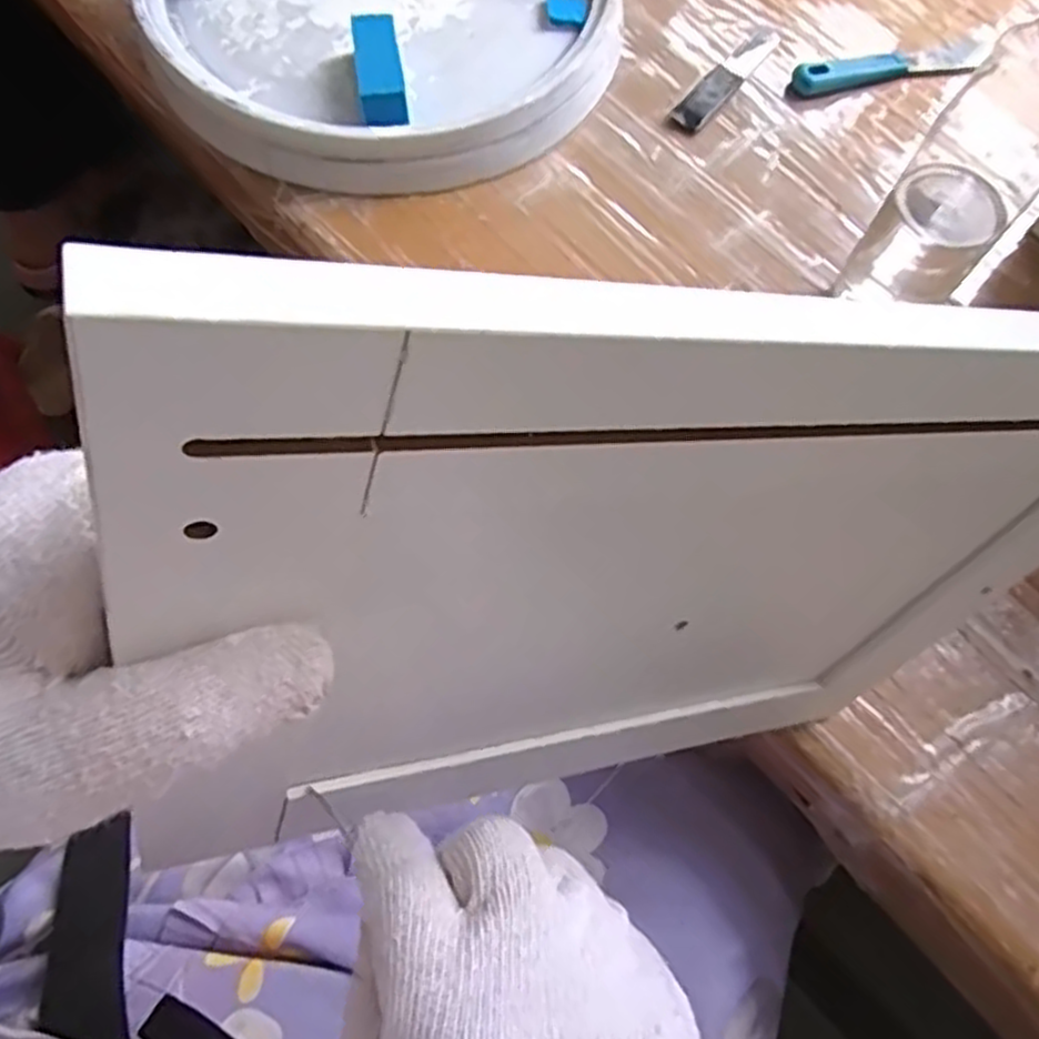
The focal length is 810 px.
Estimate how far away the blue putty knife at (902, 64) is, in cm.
52.1
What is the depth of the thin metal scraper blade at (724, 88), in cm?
51.6
